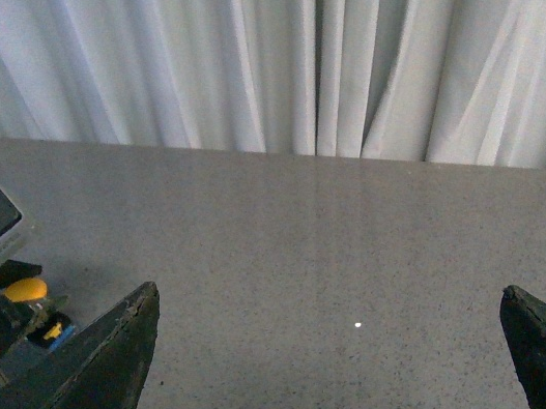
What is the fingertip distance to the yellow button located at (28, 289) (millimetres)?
Approximately 317 mm.
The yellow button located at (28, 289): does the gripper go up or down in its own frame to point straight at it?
Down.
